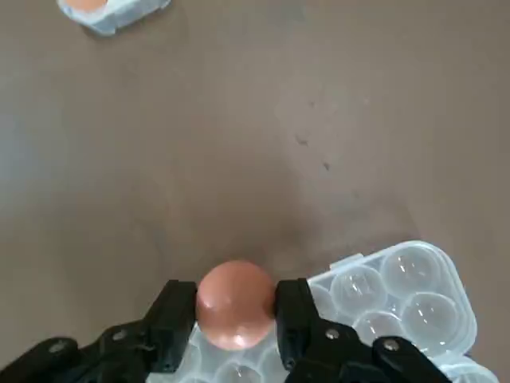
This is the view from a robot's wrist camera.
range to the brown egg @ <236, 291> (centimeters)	12.7
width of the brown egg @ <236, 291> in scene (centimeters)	3.1
